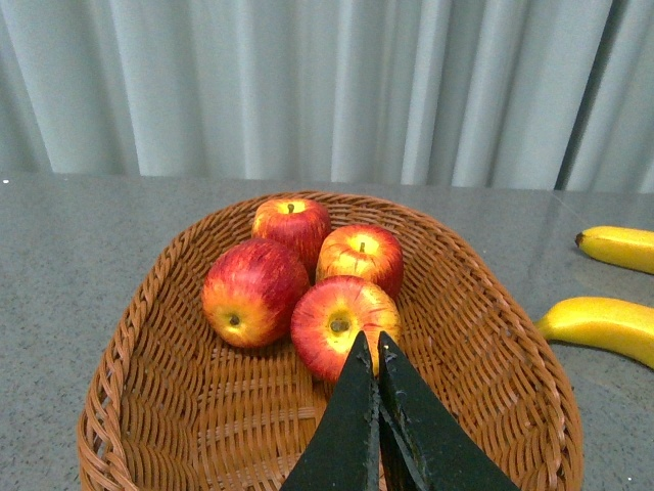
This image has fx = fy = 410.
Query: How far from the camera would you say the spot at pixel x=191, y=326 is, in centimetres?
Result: 28.9 centimetres
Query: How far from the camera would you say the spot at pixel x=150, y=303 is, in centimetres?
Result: 25.5 centimetres
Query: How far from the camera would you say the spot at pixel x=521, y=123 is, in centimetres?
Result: 61.6 centimetres
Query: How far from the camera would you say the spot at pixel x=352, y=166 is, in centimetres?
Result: 64.2 centimetres
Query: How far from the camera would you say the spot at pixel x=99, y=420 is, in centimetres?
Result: 18.7 centimetres
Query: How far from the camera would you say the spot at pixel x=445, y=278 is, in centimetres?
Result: 32.1 centimetres
